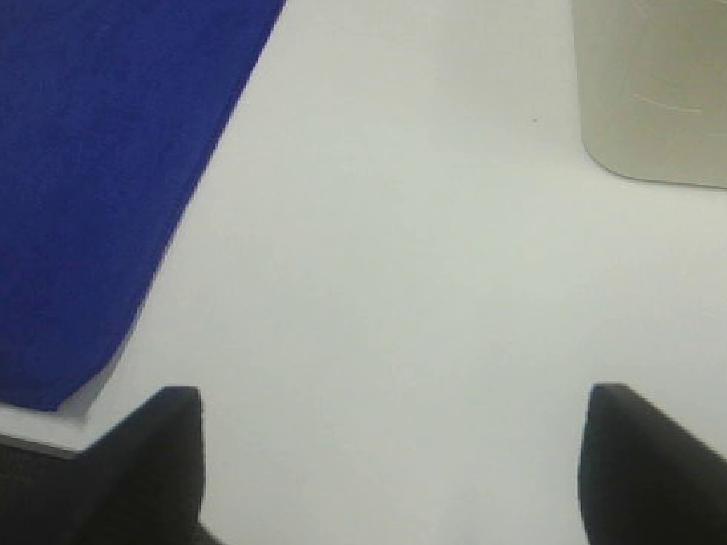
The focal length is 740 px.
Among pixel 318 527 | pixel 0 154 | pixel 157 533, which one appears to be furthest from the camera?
pixel 0 154

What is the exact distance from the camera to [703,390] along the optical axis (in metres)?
0.344

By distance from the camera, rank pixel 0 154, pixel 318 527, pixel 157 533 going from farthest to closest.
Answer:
1. pixel 0 154
2. pixel 318 527
3. pixel 157 533

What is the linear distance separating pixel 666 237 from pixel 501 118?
0.116 meters

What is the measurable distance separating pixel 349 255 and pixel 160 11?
0.220 m

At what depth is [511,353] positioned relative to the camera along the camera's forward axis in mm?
355

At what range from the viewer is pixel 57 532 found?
7.8 cm

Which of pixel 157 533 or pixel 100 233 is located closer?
pixel 157 533

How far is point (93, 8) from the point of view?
18.81 inches

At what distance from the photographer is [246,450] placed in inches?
13.08

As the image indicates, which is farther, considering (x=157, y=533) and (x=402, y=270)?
(x=402, y=270)

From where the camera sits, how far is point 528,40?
0.468 m

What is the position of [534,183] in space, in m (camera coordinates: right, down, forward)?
(0.095, -0.049, 0.409)

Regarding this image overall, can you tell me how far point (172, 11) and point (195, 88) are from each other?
71mm

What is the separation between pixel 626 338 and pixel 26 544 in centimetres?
32.5

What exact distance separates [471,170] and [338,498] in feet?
0.630

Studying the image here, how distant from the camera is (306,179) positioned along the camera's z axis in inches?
16.18

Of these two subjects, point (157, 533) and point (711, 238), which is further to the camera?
point (711, 238)

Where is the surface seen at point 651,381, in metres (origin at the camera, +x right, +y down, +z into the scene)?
(0.135, 0.051, 0.347)

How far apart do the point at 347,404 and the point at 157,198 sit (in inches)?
6.09

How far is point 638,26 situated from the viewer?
1.069 feet

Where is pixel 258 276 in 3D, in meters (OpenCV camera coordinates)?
(-0.053, 0.002, 0.379)

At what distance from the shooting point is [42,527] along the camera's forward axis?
7.9 centimetres
